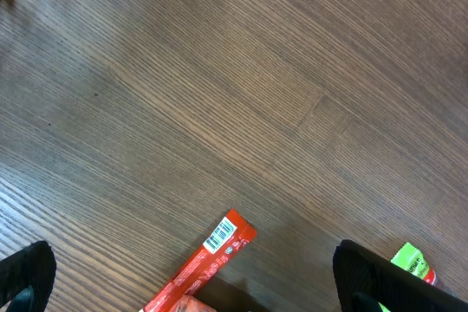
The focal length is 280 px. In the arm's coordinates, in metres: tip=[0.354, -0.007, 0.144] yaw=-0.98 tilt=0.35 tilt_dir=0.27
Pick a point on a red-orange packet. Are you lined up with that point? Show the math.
Red-orange packet: pixel (234, 232)
Where the gripper would land: (175, 172)
Offset right in the picture ≈ 0.054 m
Offset up in the picture ≈ -0.056 m
Picture right, in the arm's axes = (cos(yaw), sin(yaw)) = (cos(-0.98), sin(-0.98)) = (0.557, -0.830)
Picture up, in the arm's axes = (-sin(yaw), cos(yaw)) = (0.830, 0.557)
Move = offset right × picture right + offset up × picture up = 0.054 × (0.557, -0.830) + (-0.056) × (0.830, 0.557) = (-0.016, -0.076) m
New position = tip + move = (0.354, -0.007) + (-0.016, -0.076) = (0.338, -0.083) m
Length of the move = √((-0.016)² + (-0.076)²) = 0.078 m
Lined up (within 0.02 m)? 0.078 ≥ 0.02, so no
